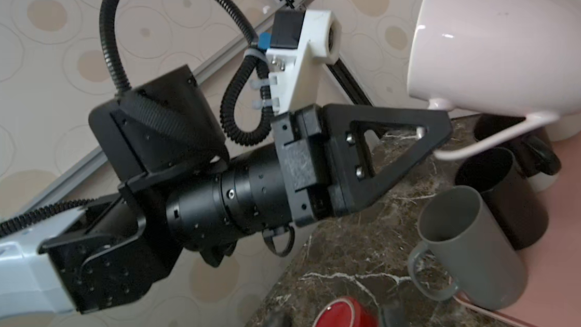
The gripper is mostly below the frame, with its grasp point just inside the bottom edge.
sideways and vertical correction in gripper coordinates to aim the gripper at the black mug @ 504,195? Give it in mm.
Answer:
202mm to the right, 163mm down
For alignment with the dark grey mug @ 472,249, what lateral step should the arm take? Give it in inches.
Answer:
6in to the right
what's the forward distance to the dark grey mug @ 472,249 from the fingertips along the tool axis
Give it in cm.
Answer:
about 21cm
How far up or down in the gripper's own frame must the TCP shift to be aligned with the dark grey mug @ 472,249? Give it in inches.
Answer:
7in down
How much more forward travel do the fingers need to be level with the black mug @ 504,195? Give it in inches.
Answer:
about 10in
